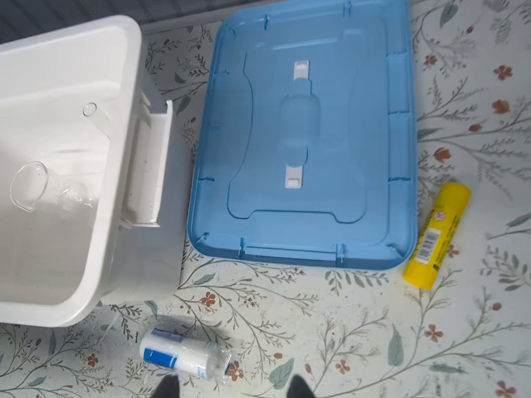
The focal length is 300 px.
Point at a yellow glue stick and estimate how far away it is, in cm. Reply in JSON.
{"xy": [455, 195], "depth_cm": 27.6}
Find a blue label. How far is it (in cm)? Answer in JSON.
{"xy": [152, 356], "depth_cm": 31.1}
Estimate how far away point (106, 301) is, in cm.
22.9
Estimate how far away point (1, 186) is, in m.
0.426
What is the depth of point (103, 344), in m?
0.365
